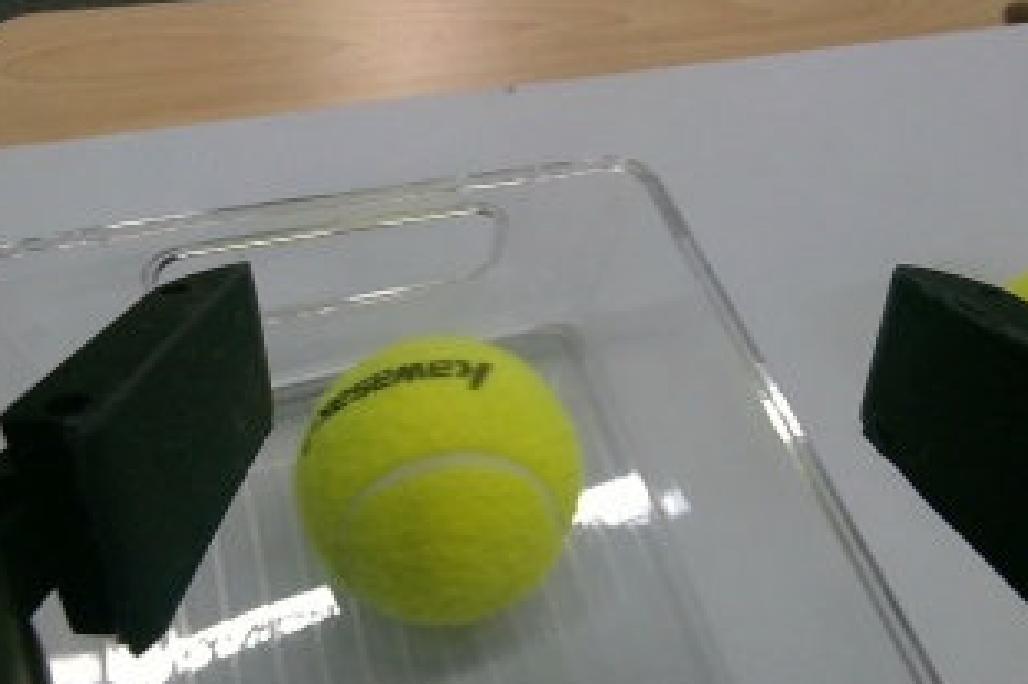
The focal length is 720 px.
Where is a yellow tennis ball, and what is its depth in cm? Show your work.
Pixel: (434, 477)
Endpoints: (388, 611), (488, 345)
Span in the image = √((488 − 388)² + (611 − 345)²) = 284 px
Actual span ≈ 6.2 cm
Depth = focal length × actual span / span in the image = 720 × 6.2 / 284 = 15.7 cm
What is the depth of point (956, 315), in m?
0.080
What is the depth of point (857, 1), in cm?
40.7
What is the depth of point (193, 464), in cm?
7.9
